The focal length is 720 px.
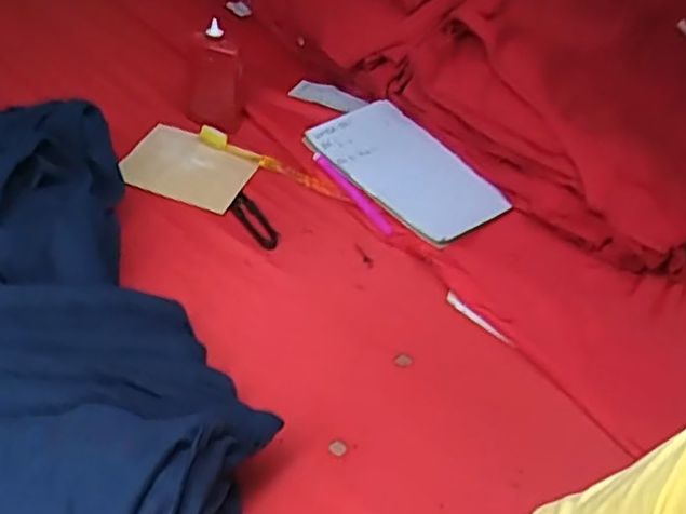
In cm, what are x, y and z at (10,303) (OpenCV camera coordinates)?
(-22.4, 3.2, 48.8)

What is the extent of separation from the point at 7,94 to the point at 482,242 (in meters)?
0.55

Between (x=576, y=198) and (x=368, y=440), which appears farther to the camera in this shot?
(x=576, y=198)

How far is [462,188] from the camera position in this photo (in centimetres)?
74.9

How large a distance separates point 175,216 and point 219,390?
0.793 feet

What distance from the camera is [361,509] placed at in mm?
503

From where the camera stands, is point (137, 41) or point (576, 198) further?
point (137, 41)

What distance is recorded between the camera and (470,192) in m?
0.74

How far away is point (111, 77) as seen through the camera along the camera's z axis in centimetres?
84.8

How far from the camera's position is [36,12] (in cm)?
94.2

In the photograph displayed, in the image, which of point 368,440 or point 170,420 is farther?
point 368,440

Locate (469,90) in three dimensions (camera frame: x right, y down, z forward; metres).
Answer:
(0.134, -0.177, 0.767)

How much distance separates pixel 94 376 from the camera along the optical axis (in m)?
0.47

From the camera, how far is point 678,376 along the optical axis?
60.4 cm

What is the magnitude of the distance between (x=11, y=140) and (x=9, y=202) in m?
0.06

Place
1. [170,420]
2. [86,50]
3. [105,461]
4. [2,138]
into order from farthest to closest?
[86,50] → [2,138] → [170,420] → [105,461]

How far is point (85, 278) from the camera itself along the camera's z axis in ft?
1.73

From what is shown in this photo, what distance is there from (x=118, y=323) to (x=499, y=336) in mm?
315

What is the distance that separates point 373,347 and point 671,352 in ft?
0.85

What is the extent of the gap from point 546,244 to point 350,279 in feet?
0.64

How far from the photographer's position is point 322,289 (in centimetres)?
65.0

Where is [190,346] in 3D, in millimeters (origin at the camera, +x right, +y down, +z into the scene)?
(-110, 65, 525)

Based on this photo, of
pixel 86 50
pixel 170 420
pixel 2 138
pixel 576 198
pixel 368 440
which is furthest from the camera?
pixel 86 50
